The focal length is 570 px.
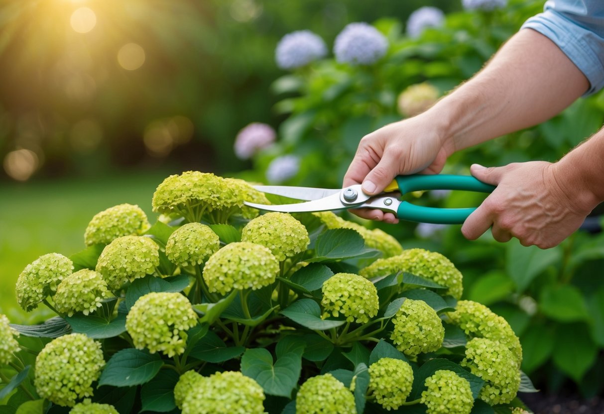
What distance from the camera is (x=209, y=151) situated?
13.6 m

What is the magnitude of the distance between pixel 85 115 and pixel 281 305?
1262 cm

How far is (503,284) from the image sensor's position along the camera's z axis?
253 centimetres

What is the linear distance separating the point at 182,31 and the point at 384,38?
922 centimetres

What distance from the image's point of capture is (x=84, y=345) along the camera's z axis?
1122mm

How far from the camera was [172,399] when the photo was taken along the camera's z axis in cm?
114

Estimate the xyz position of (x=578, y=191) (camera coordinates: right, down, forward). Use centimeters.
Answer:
(72, -4, 148)

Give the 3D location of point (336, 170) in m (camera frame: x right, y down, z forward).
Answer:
(0.20, -0.21, 3.30)

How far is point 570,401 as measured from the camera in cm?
266

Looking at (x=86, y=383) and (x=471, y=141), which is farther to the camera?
(x=471, y=141)

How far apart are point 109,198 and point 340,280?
8.63 meters

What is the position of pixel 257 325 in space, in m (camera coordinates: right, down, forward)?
(-0.11, 0.30, 1.44)

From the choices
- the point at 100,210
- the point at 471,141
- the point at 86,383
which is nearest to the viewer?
the point at 86,383

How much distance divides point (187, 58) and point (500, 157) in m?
10.1

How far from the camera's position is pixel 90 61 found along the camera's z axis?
11695mm

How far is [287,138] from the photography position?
139 inches

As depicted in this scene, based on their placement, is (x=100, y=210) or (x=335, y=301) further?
(x=100, y=210)

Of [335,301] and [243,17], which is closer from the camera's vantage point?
[335,301]

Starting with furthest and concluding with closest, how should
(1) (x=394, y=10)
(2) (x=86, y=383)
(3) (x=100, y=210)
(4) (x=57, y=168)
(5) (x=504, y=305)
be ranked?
(4) (x=57, y=168), (1) (x=394, y=10), (3) (x=100, y=210), (5) (x=504, y=305), (2) (x=86, y=383)

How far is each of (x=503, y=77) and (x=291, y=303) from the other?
1066 mm

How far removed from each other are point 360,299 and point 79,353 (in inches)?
22.3

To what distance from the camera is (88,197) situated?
31.4ft

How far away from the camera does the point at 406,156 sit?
5.41 feet
